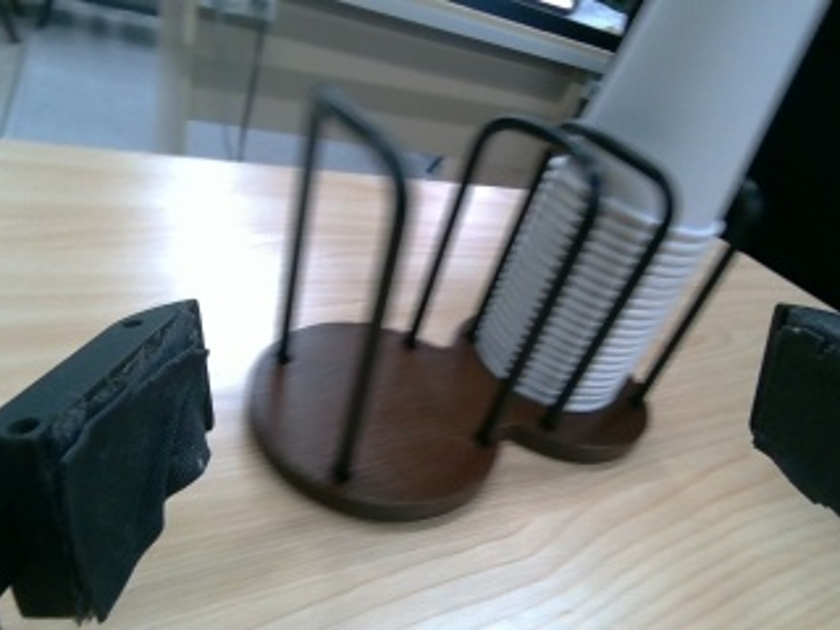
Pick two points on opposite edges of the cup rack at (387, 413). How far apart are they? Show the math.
Actual size ≈ 14.6 cm
Opposite edges: (457, 506), (542, 124)
Size in the image = √((542 - 457)² + (506 - 124)²) = 391 px
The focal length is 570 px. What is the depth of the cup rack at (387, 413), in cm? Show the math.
Distance = focal length × actual size / size in the image = 570 × 14.6 / 391 = 21.3 cm
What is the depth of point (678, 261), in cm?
23.1
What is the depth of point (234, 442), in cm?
21.4
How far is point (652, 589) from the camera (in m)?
0.21
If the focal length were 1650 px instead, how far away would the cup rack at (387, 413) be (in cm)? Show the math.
Distance = focal length × actual size / size in the image = 1650 × 14.6 / 391 = 61.6 cm
